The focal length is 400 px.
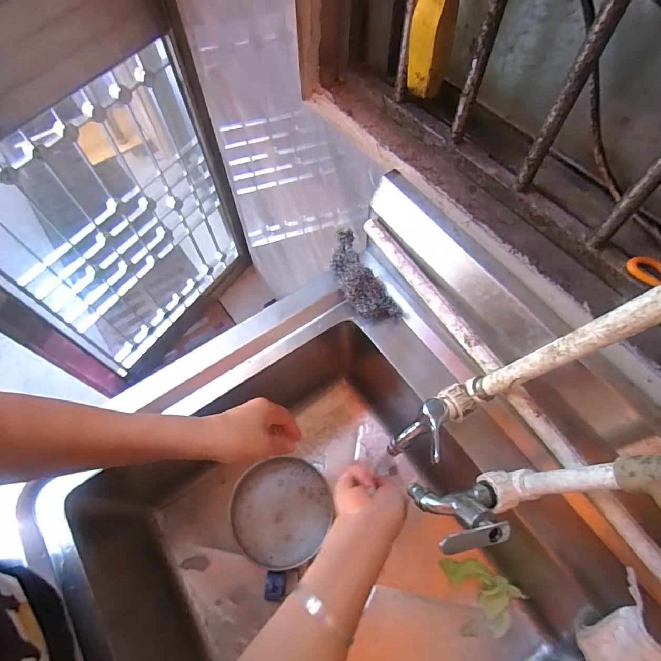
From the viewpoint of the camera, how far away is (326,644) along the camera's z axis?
0.30 meters

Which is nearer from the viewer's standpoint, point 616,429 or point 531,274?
point 616,429

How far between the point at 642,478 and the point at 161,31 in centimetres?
105.4

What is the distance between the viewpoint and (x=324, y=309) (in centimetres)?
55.2

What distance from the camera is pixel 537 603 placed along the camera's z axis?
548 mm

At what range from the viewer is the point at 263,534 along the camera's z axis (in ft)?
1.90

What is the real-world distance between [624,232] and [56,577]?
0.70 metres

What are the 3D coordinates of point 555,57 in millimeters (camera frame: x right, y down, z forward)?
(240, -291, 424)

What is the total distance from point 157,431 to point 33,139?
673 mm

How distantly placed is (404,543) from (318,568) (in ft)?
1.04

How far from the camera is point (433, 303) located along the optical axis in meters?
0.46

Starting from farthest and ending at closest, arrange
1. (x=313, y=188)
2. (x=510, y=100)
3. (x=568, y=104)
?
(x=313, y=188) > (x=510, y=100) > (x=568, y=104)

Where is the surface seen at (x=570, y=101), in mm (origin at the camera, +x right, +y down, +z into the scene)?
(224, -213, 371)

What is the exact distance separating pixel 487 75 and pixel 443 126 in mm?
71

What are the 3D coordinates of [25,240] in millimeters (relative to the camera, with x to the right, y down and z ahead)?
(-624, -184, 815)

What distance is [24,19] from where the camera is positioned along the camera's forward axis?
65.2 cm

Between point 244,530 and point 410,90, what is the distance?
0.65 m

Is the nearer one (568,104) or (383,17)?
(568,104)

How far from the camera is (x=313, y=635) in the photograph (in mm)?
309

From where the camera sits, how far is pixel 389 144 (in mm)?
539

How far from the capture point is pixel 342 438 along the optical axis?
696mm

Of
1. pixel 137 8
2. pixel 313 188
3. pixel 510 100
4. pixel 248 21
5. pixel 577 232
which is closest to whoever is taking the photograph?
pixel 577 232

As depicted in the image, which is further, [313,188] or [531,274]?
[313,188]
